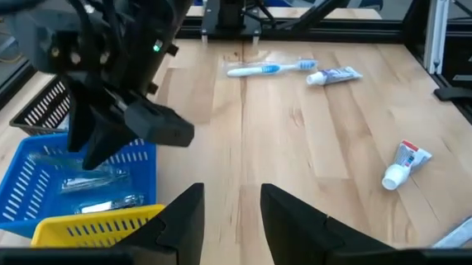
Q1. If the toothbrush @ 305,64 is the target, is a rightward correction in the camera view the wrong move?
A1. no

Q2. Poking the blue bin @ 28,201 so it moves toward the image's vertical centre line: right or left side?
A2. left

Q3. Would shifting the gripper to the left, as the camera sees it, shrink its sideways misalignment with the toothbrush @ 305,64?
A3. no

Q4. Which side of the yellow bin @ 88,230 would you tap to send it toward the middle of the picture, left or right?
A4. left

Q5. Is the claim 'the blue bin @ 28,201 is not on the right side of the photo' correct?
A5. yes

